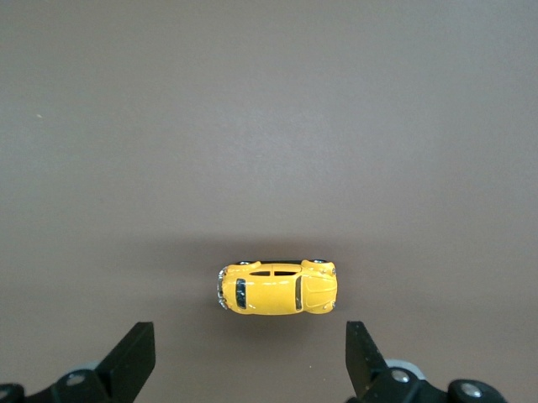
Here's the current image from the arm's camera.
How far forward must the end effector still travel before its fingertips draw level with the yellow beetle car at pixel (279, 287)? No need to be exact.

0.11 m.

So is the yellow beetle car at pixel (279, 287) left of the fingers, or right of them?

The answer is right.

